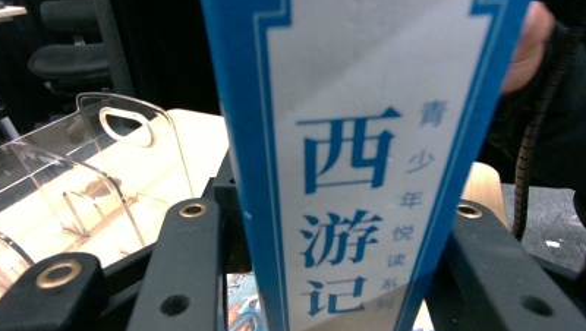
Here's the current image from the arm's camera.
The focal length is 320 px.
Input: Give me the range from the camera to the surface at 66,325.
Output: 5.0 cm
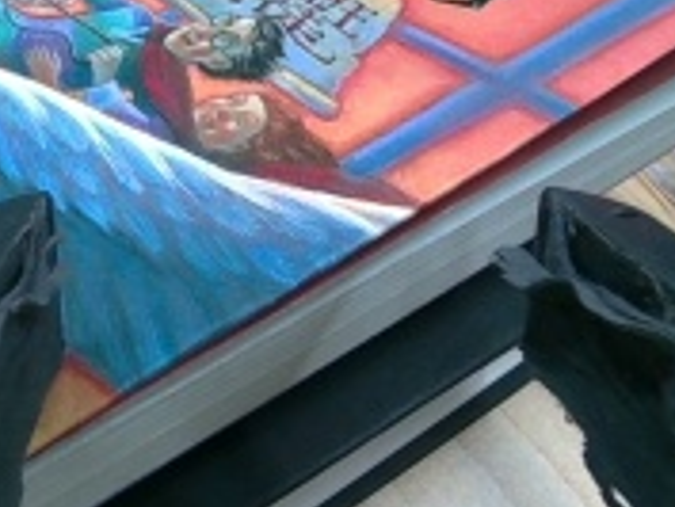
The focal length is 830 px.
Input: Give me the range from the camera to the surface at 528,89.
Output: 14.2 cm
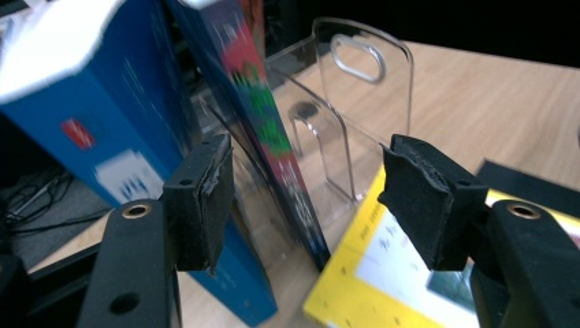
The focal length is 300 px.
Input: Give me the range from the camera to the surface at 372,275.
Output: 21.4 cm
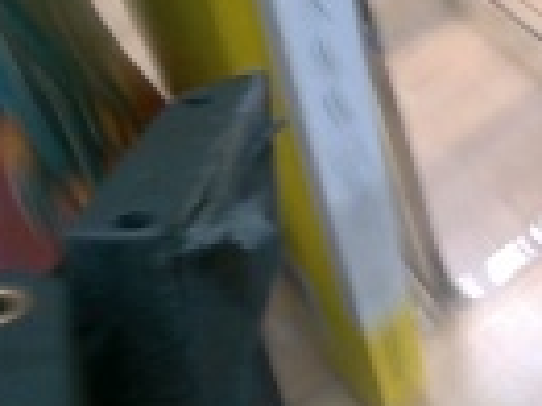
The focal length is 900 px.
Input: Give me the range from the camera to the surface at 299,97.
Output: 14.0 cm
